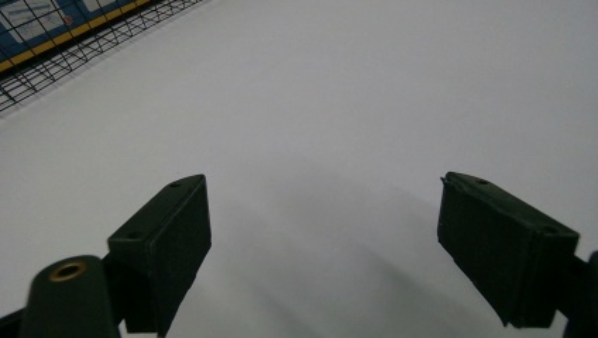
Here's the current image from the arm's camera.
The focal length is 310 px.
The estimated depth of the basket at <64, 48> from the camera is 0.242 m.
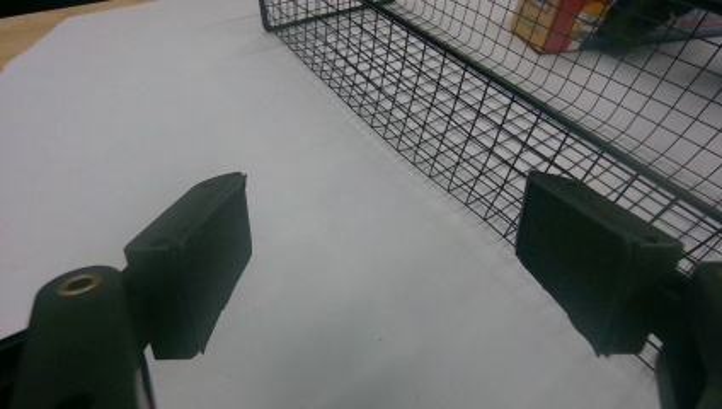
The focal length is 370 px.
The estimated depth of the spot at <341, 104> from the camera is 0.265 m.
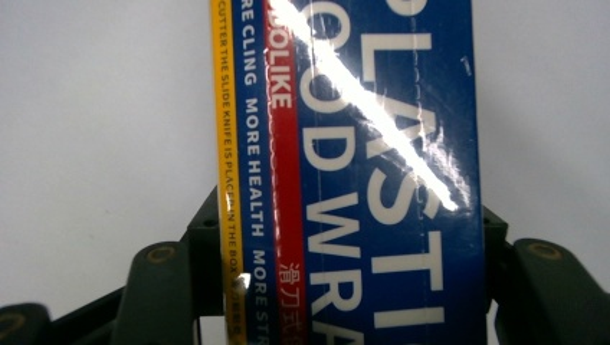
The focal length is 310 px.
The estimated depth of the box at <374, 144> from the camera is 0.067 m.
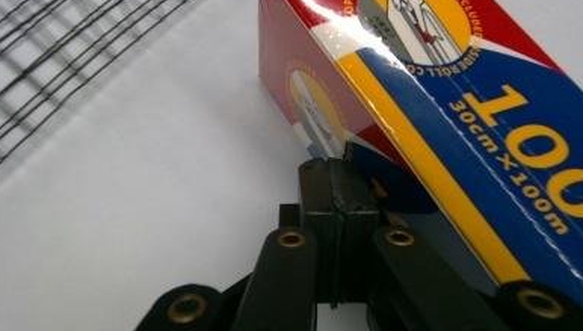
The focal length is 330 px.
The estimated depth of the spot at <299, 304> from the camera is 0.052 m.
